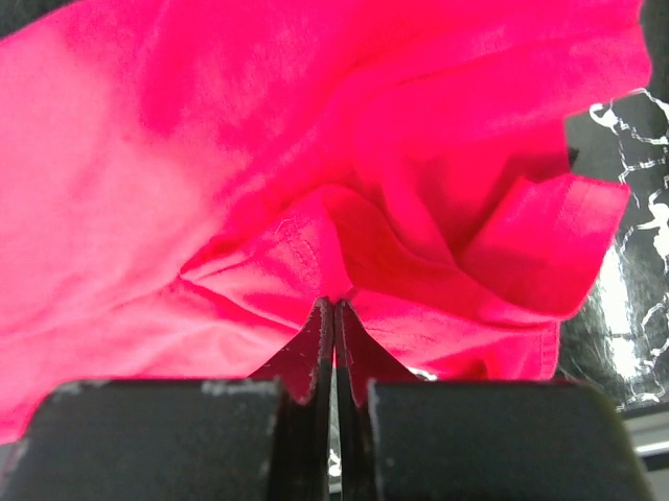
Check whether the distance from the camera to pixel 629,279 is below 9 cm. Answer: No.
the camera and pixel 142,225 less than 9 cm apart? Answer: No.
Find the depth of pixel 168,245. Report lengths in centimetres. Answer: 19.3
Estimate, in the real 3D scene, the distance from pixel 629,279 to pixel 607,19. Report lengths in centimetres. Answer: 12.2
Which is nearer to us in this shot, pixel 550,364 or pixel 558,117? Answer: pixel 558,117
